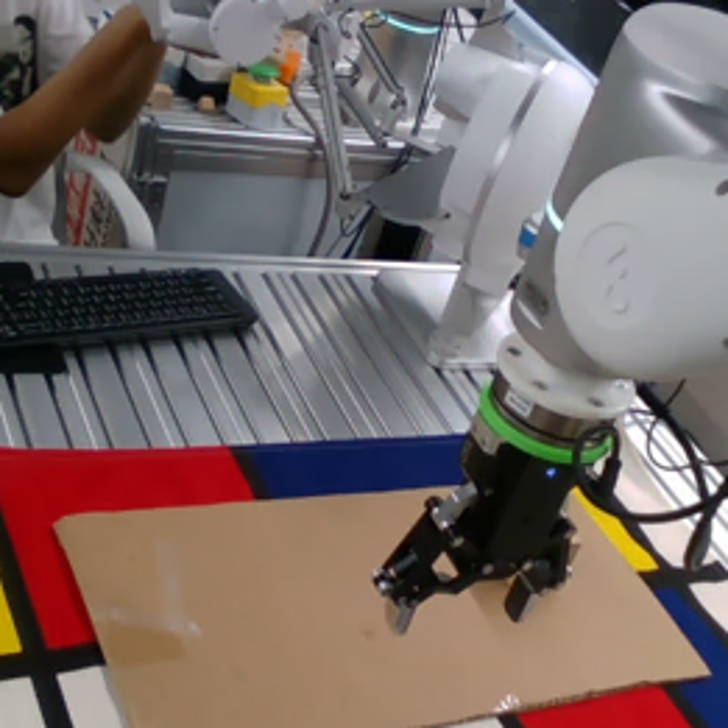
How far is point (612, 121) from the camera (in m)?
0.67
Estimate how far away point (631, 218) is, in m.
0.54
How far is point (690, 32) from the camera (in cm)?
62.9
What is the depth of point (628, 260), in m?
0.54
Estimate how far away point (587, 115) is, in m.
0.70
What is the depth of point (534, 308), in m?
0.74
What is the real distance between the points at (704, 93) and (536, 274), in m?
0.15
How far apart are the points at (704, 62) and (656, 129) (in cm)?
3.9
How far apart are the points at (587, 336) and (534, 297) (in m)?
0.17
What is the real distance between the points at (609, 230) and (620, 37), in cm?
17.4
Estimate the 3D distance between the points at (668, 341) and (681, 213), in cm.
5.4
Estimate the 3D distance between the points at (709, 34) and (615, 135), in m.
0.07
